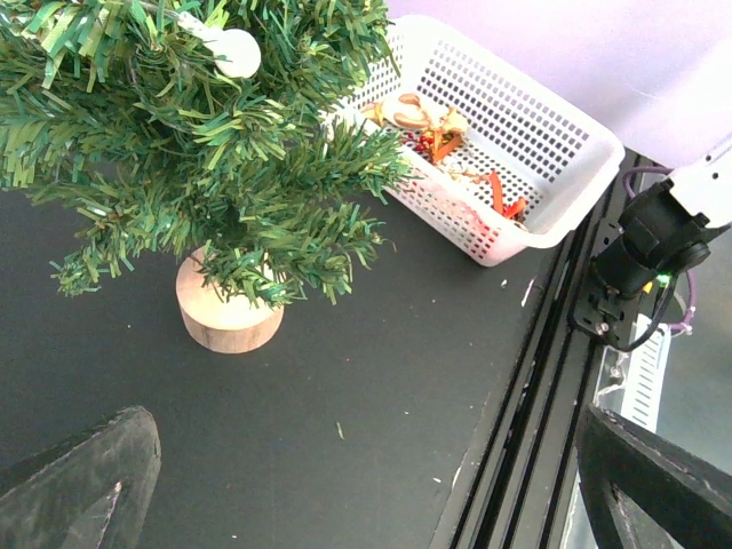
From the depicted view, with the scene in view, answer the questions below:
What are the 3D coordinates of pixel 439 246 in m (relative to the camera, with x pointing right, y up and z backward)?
(0.086, 0.037, -0.537)

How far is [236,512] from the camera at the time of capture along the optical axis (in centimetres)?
34.2

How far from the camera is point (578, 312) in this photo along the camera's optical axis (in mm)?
511

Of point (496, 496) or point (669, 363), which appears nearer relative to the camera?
point (496, 496)

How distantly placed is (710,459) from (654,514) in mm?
514

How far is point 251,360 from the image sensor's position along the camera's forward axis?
411 mm

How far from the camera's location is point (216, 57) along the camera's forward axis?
0.457ft

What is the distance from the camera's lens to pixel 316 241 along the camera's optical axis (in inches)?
8.64

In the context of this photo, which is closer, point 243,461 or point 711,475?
point 711,475

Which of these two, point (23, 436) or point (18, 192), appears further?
point (18, 192)

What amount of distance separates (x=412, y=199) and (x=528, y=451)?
29.6 centimetres

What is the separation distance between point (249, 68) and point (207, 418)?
1.015ft

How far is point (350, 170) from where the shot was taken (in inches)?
9.02

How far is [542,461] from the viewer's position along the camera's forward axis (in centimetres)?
41.6

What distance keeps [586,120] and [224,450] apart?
1.824ft

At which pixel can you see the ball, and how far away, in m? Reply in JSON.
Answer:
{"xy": [237, 52], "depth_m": 0.148}

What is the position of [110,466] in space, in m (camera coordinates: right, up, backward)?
(-0.045, -0.033, -0.078)

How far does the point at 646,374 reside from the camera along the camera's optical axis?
493 mm
